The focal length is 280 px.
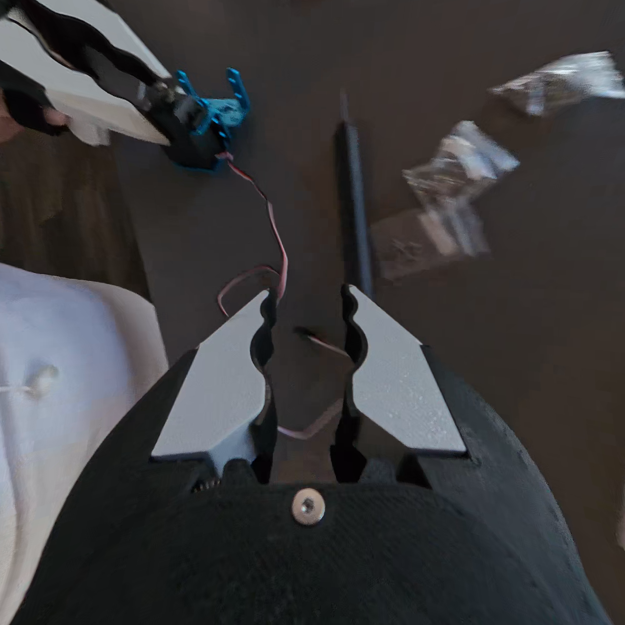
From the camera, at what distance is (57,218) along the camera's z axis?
1.71 meters

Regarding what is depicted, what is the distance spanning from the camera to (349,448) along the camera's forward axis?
0.568 ft

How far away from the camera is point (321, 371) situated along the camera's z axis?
18.4 cm

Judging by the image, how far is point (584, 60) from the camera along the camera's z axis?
167 millimetres

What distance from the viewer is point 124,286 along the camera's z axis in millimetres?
1526

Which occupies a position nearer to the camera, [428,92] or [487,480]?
[487,480]

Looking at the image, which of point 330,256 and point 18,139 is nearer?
point 330,256

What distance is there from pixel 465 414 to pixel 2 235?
2751 mm

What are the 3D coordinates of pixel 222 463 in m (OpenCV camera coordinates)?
(-0.021, 0.035, 0.064)

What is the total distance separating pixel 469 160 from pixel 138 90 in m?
0.25

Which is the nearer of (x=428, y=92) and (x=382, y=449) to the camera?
(x=382, y=449)

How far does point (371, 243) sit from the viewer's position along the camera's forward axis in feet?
0.61

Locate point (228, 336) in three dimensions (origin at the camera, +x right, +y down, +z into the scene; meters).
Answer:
(-0.030, 0.009, 0.099)

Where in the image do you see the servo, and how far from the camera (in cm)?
(190, 141), 18.9 cm

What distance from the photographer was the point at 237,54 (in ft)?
0.76

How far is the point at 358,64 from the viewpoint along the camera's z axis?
20.6cm

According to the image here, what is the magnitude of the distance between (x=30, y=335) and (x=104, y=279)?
5.557 feet

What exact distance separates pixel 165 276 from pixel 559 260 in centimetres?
26.7
